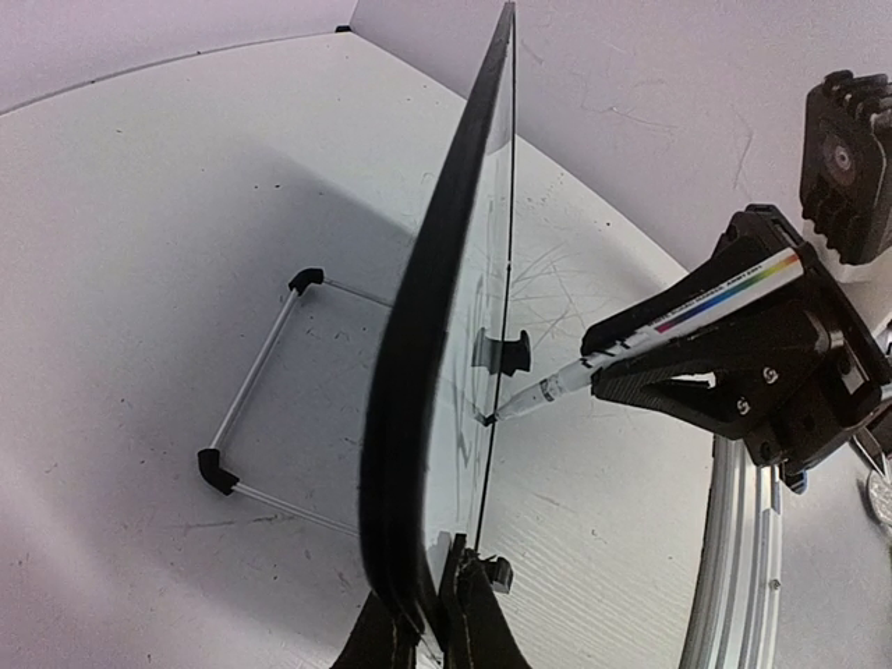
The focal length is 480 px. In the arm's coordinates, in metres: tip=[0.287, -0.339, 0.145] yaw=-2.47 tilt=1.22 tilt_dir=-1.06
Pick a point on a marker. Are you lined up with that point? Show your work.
Marker: pixel (782, 268)
Spot straight below the gripper: (312, 622)
Error right in the image ~ 0.098 m
Error up in the image ~ 0.077 m
Image right, in the arm's axes = (cos(yaw), sin(yaw)) = (cos(-2.47), sin(-2.47)) = (-0.783, -0.622)
Image up, in the arm's axes = (-sin(yaw), cos(yaw)) = (0.622, -0.783)
Move = error right * image right + error up * image up = 0.098 * (-0.783, -0.622) + 0.077 * (0.622, -0.783) = (-0.029, -0.121) m
Target = tip + move = (0.287, -0.339) + (-0.029, -0.121) = (0.258, -0.460) m
Length of the move = sqrt((-0.029)**2 + (-0.121)**2) = 0.124 m
Lined up (within 0.02 m)? 0.124 >= 0.02, so no
